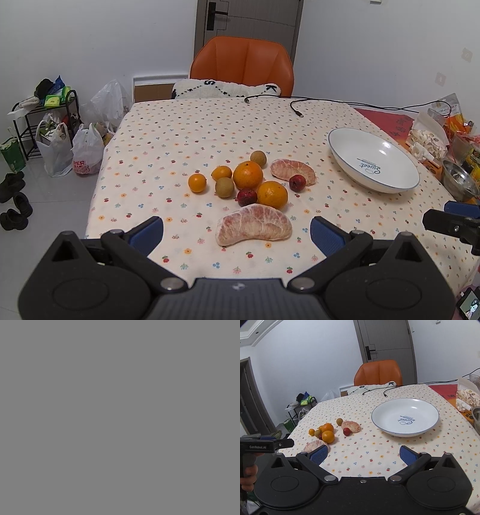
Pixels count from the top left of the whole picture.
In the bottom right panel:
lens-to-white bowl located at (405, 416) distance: 35.5 cm.
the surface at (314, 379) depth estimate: 177.4 cm.
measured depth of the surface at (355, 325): 128.9 cm.
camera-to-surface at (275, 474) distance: 4.6 cm.
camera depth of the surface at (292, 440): 19.9 cm.
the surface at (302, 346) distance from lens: 144.0 cm.
